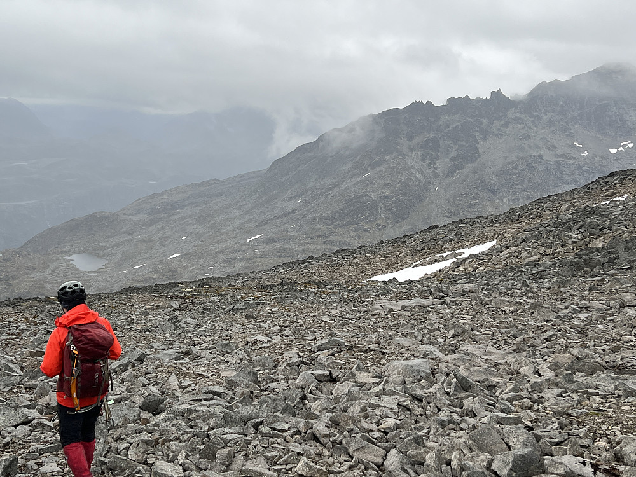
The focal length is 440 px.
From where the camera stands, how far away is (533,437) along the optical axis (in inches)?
219

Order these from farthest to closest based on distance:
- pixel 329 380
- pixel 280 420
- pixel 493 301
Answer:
1. pixel 493 301
2. pixel 329 380
3. pixel 280 420

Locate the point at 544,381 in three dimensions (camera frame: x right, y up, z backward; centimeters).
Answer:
(401, -253, -772)

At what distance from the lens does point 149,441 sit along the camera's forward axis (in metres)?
6.44

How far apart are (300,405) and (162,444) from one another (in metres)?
2.30

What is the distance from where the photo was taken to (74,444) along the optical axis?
560cm

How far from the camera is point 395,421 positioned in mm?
6445

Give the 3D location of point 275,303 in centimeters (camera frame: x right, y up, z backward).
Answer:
(-174, -268, -1795)

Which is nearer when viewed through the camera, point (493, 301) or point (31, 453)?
point (31, 453)

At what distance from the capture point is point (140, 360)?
424 inches

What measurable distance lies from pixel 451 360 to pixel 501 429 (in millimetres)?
3628

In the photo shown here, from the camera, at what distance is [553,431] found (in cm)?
587

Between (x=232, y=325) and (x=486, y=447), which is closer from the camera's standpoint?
(x=486, y=447)

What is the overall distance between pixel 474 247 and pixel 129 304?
2296 centimetres

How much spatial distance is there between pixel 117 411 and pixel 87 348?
2.79 metres

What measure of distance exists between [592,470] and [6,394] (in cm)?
1032

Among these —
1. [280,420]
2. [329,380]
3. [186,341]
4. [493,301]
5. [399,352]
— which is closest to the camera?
[280,420]

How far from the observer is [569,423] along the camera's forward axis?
6086mm

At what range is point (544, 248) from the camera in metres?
24.2

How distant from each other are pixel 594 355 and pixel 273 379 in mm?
6601

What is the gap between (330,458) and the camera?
5816 millimetres

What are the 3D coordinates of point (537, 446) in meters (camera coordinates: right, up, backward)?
(2.71, -2.57, -5.39)

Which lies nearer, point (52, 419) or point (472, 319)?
point (52, 419)
